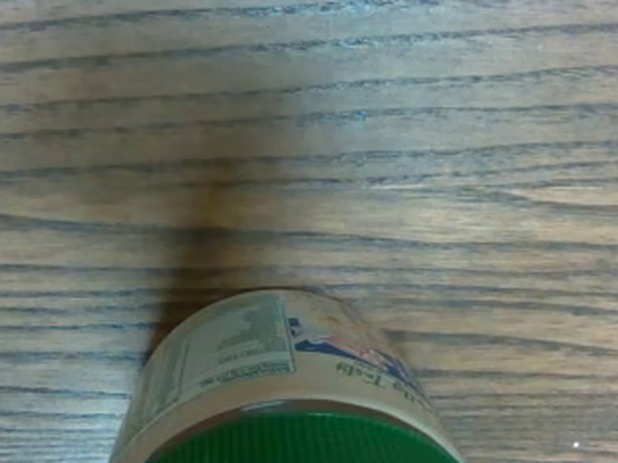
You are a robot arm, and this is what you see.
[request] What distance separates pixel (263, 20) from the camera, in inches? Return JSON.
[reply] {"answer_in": 5.4}
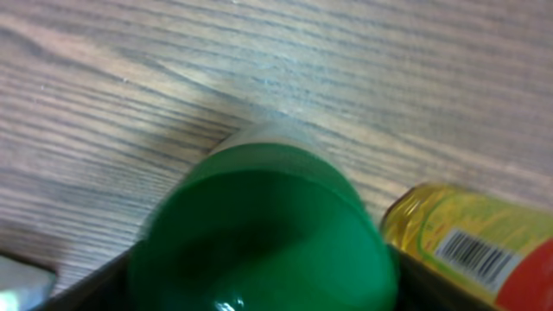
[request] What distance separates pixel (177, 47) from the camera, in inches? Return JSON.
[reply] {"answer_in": 5.7}
